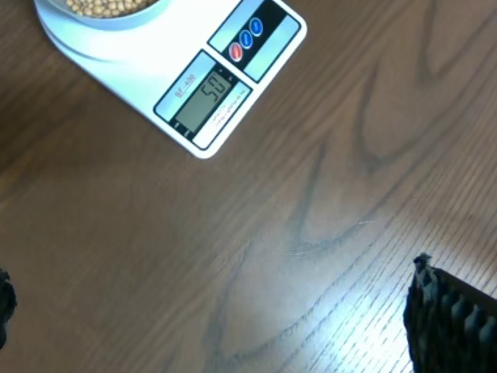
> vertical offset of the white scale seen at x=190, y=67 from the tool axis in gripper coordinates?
down by 3.0 cm
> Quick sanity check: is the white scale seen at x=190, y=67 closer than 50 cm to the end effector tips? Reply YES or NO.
YES
